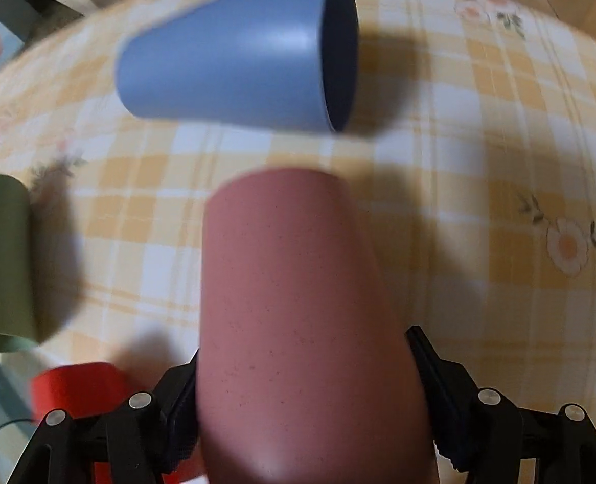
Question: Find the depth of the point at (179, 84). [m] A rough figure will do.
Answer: Estimated at 0.12 m.

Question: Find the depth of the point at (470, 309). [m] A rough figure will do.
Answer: Estimated at 0.12 m.

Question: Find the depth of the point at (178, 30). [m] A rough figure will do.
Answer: Estimated at 0.11 m.

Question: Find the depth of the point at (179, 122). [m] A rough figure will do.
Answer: Estimated at 0.16 m.

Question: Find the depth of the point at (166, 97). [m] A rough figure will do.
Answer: Estimated at 0.12 m.

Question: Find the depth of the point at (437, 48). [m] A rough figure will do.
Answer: Estimated at 0.15 m.

